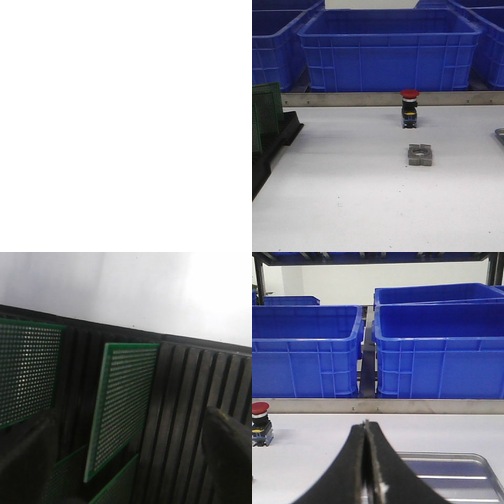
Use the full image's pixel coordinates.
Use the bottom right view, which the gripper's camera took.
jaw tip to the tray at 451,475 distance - 332mm.
